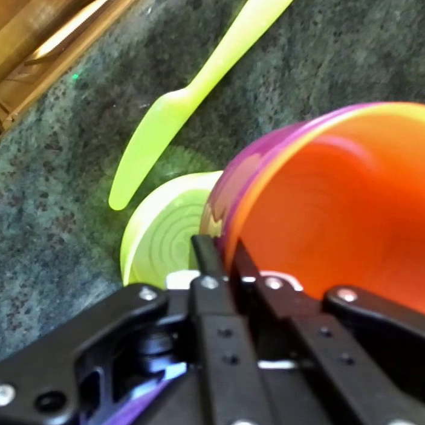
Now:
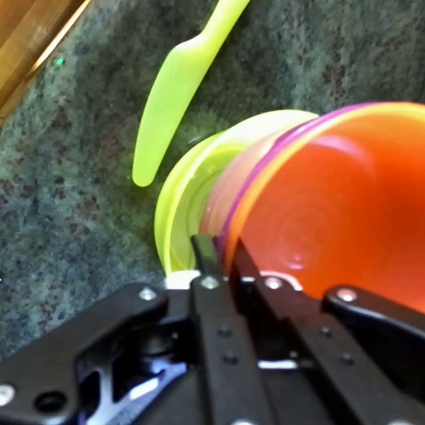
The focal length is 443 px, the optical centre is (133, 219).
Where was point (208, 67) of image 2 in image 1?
[189, 116]
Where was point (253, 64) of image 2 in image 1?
[229, 118]
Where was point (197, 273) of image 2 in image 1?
on the gripper
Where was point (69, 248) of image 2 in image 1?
[44, 254]
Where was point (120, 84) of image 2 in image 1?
[109, 120]
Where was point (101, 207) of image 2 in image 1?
[77, 223]
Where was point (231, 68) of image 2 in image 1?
[209, 118]
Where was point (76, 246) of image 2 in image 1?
[50, 253]
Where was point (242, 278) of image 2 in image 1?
on the gripper
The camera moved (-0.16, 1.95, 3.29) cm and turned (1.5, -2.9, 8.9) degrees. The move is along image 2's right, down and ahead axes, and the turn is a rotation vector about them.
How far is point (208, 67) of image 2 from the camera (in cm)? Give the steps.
In image 1: (189, 116)
Lens distortion: small
Without the rotation = (189, 116) rotated by (-1.5, 2.9, -8.9) degrees = (196, 118)
Shift in y = 118 - 67 = 51 px
Pixels from centre = 118 - 219 = -101 px
Depth = (focal length · move down - pixels from centre · move ahead) / shift = (443 · 1.95 - (-101) · 3.29) / 51 = (863.85 - (-332.29)) / 51 = 1196.14 / 51 = 23.5 cm
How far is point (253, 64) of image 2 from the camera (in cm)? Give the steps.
In image 1: (229, 118)
Lens distortion: small
Without the rotation = (229, 118) rotated by (-1.5, 2.9, -8.9) degrees = (236, 114)
Shift in y = 114 - 64 = 50 px
Pixels from centre = 114 - 219 = -105 px
Depth = (focal length · move down - pixels from centre · move ahead) / shift = (443 · 1.95 - (-105) · 3.29) / 50 = (863.85 - (-345.45)) / 50 = 1209.3 / 50 = 24.2 cm
